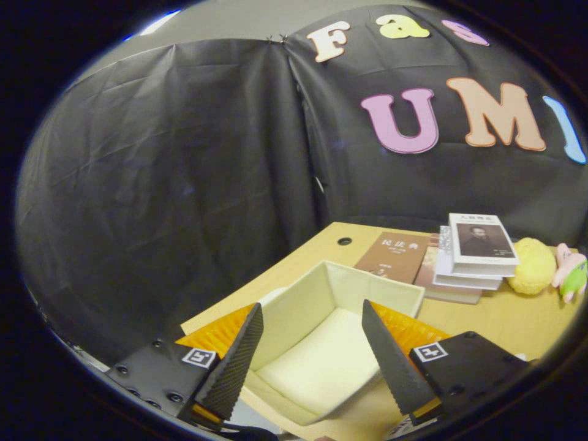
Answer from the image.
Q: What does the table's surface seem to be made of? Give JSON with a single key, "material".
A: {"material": "wood or wood-effect board"}
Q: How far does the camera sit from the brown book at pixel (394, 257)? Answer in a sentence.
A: In camera coordinates, the brown book at pixel (394, 257) has a depth of 493 millimeters.
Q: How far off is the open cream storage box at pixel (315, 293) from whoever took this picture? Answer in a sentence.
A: Looking through the camera, the open cream storage box at pixel (315, 293) is about 358 millimeters away.
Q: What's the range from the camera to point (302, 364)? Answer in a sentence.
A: Seen from the camera, point (302, 364) lies at a depth of 288 millimeters.
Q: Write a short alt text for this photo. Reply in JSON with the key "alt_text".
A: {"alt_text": "A two-fingered gripper over an open cream box on a wooden table, with books and soft toys nearby and colourful letters on a black backdrop."}
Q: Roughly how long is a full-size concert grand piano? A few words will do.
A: About 2.7 metres
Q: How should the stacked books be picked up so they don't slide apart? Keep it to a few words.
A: Support the stack from underneath.
